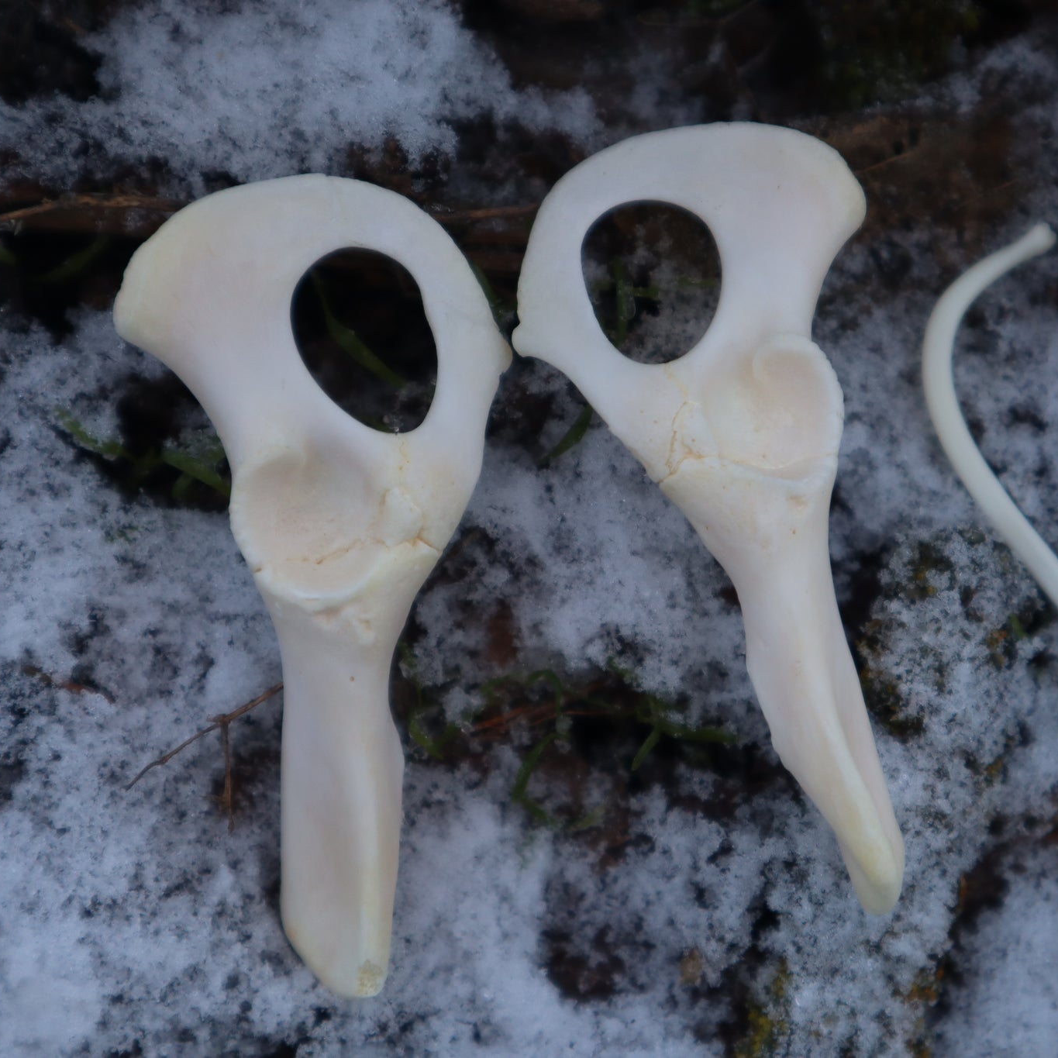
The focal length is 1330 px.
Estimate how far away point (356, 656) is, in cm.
15.6
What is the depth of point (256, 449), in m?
0.151
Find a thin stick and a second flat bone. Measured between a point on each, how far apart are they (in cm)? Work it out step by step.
Thin stick: pixel (208, 730), depth ≈ 17.4 cm
Second flat bone: pixel (323, 513), depth ≈ 15.8 cm
Offset in the image plane ≈ 3.5 cm
Depth offset = 17.4 - 15.8 = 1.6 cm
Distance = √(offset in the image plane² + depth offset²) = √(3.5² + 1.6²) = 3.8 cm
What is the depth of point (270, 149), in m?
0.176
